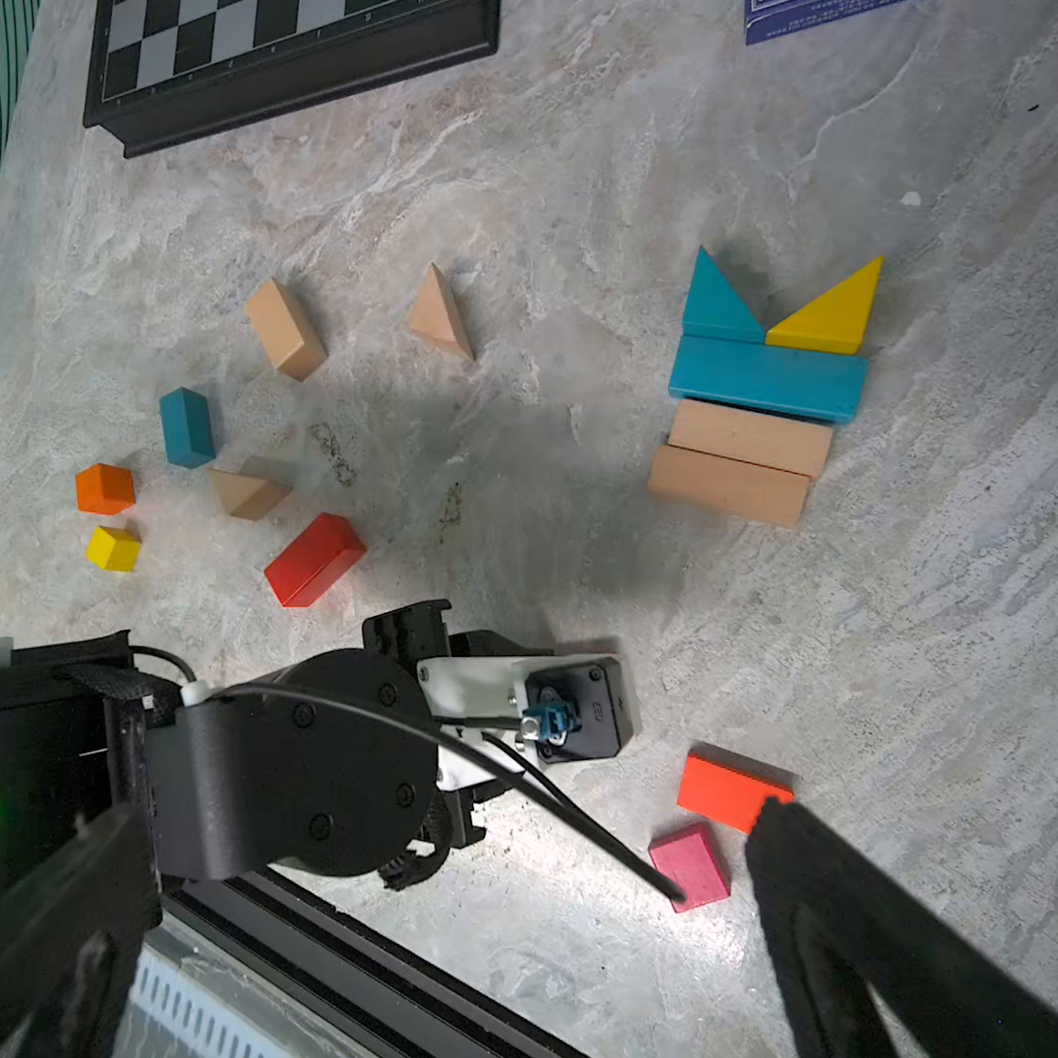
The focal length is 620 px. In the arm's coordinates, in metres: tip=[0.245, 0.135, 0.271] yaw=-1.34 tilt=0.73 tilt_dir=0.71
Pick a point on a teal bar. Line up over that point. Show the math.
Teal bar: at (766, 379)
Where the gripper would land: (630, 717)
Offset right in the picture: about 0.077 m
Offset up in the picture: about 0.166 m
Picture right, in the arm's axes = (cos(yaw), sin(yaw)) = (cos(-1.34), sin(-1.34)) = (0.229, -0.973)
Picture up, in the arm's axes = (-sin(yaw), cos(yaw)) = (0.973, 0.229)
Move = offset right * picture right + offset up * picture up = 0.077 * (0.229, -0.973) + 0.166 * (0.973, 0.229) = (0.179, -0.037) m
Target = tip + move = (0.245, 0.135) + (0.179, -0.037) = (0.424, 0.098) m
Distance to move = sqrt(0.179^2 + (-0.037)^2) = 0.183 m
Lined up before the move (within 0.02 m)? 0.183 >= 0.02, so no
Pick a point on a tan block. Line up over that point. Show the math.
Tan block: at (284, 327)
Where the gripper would land: (630, 717)
Offset right in the picture: about -0.221 m
Offset up in the picture: about 0.241 m
Picture right, in the arm's axes = (cos(yaw), sin(yaw)) = (cos(-1.34), sin(-1.34)) = (0.229, -0.973)
Picture up, in the arm's axes = (-sin(yaw), cos(yaw)) = (0.973, 0.229)
Move = offset right * picture right + offset up * picture up = -0.221 * (0.229, -0.973) + 0.241 * (0.973, 0.229) = (0.184, 0.270) m
Target = tip + move = (0.245, 0.135) + (0.184, 0.270) = (0.429, 0.405) m
Distance to move = sqrt(0.184^2 + 0.270^2) = 0.327 m
Lined up before the move (within 0.02 m)? 0.327 >= 0.02, so no
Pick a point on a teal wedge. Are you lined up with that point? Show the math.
Teal wedge: at (715, 298)
Where the gripper would land: (630, 717)
Offset right in the picture: about 0.054 m
Offset up in the picture: about 0.205 m
Picture right, in the arm's axes = (cos(yaw), sin(yaw)) = (cos(-1.34), sin(-1.34)) = (0.229, -0.973)
Picture up, in the arm's axes = (-sin(yaw), cos(yaw)) = (0.973, 0.229)
Move = offset right * picture right + offset up * picture up = 0.054 * (0.229, -0.973) + 0.205 * (0.973, 0.229) = (0.212, -0.006) m
Target = tip + move = (0.245, 0.135) + (0.212, -0.006) = (0.457, 0.129) m
Distance to move = sqrt(0.212^2 + (-0.006)^2) = 0.212 m
Lined up (within 0.02 m)? 0.212 >= 0.02, so no
